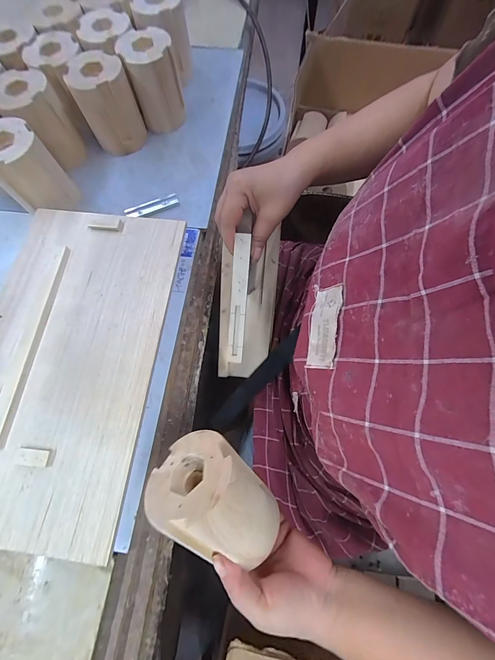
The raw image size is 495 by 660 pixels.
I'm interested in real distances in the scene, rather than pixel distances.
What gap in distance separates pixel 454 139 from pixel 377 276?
8.1 centimetres

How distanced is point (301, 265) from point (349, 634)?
0.415m

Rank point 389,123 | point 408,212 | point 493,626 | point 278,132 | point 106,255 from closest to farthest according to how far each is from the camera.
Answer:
point 493,626, point 408,212, point 389,123, point 106,255, point 278,132

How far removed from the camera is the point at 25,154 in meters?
0.352

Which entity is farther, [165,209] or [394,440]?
[165,209]

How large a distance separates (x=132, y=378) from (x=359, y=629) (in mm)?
292

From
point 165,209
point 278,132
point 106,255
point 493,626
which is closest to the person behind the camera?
point 493,626

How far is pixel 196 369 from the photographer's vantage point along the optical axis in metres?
0.399

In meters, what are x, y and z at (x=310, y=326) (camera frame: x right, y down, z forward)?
(0.052, -0.002, 0.240)

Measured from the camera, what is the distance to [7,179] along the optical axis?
14.40 inches

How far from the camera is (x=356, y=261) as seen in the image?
0.214 meters

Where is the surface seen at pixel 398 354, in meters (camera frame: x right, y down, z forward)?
(0.089, 0.014, 0.171)

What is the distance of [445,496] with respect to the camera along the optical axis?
0.142 m

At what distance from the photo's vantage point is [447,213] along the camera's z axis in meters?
0.157

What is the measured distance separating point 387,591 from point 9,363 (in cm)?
43.0

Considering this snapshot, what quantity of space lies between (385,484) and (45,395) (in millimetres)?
337

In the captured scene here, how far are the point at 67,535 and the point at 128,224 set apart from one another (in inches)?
14.09

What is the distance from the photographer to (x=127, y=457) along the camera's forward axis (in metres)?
0.301

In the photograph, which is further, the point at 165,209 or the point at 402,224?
the point at 165,209

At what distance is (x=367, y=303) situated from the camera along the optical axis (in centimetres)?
19.7

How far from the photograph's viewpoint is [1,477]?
29.4 centimetres

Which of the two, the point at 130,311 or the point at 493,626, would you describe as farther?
the point at 130,311

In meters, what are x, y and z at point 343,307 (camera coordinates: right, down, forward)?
(0.071, -0.017, 0.216)
